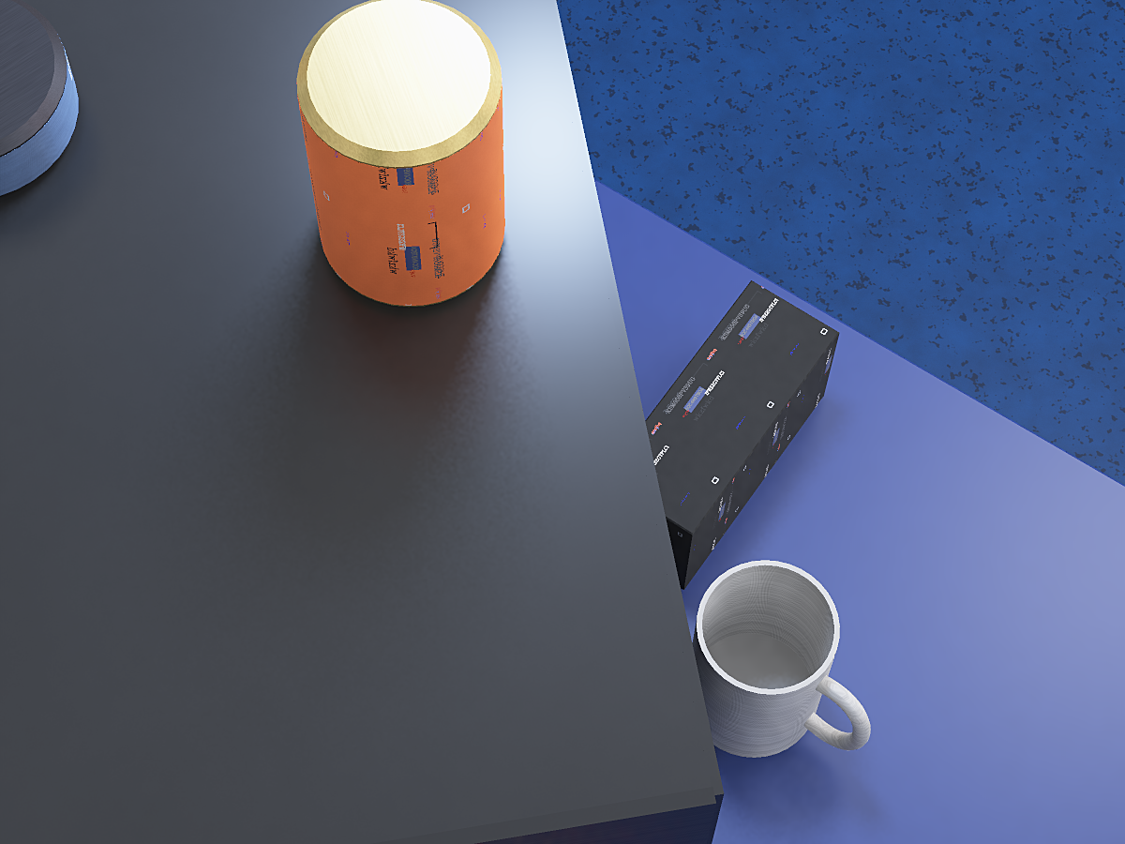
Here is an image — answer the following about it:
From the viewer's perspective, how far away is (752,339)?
4.545ft

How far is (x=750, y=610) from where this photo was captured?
1356mm

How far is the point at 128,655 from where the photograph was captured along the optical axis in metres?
0.85

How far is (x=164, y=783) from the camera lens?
0.83 meters

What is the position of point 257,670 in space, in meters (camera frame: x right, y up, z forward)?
(-0.112, -0.091, 0.849)

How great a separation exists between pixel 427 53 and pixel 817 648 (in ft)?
1.98

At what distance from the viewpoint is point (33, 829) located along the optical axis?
32.36 inches

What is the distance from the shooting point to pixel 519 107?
0.96m

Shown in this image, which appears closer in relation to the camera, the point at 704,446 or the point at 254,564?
the point at 254,564

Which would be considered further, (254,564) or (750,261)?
(750,261)

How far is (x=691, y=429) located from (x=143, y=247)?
0.50m

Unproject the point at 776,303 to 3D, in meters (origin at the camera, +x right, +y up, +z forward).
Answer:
(0.129, 0.071, 1.397)

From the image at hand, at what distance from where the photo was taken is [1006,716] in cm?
137.3

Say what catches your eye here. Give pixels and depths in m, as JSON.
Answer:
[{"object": "can", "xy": [405, 149], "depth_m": 0.819}]

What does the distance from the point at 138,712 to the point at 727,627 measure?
0.59 m

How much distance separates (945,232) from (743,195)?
20.5cm

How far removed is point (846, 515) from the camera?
1429 mm

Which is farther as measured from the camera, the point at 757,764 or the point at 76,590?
the point at 757,764
